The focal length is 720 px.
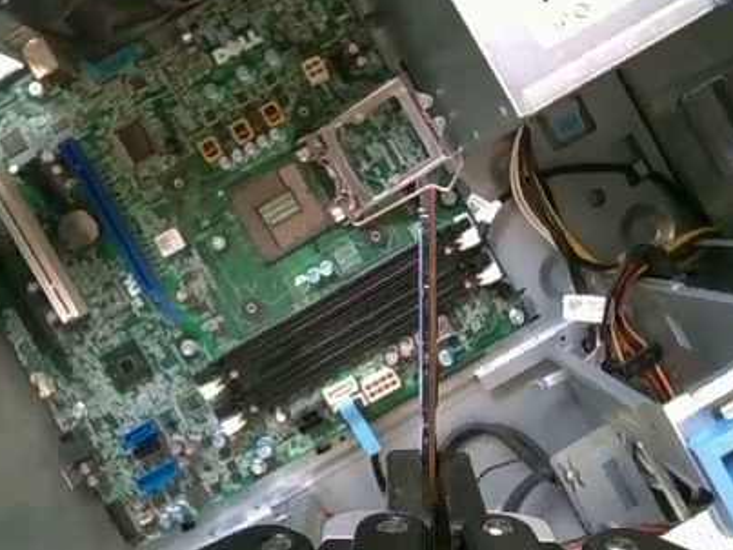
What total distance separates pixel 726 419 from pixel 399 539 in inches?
6.52

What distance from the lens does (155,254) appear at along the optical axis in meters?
0.38

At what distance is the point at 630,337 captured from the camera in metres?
0.36

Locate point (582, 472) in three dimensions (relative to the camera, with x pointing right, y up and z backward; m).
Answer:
(0.103, -0.094, -0.342)

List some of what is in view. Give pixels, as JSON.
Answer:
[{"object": "ram", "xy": [426, 334]}]

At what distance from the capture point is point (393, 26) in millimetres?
350

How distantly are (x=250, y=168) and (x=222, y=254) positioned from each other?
0.05m

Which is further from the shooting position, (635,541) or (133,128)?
(133,128)

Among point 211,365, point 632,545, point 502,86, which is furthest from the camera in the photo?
point 211,365

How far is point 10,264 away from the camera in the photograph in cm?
37.2

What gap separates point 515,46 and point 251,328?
8.31 inches

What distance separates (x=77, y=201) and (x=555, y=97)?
25.6cm

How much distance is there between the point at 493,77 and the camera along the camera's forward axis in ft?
0.77

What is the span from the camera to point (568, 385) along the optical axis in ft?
1.30

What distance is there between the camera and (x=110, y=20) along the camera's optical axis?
0.29 metres

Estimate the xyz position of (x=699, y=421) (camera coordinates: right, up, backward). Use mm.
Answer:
(110, -48, -236)

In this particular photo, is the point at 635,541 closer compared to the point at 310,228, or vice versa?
the point at 635,541

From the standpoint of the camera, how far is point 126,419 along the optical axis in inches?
15.07
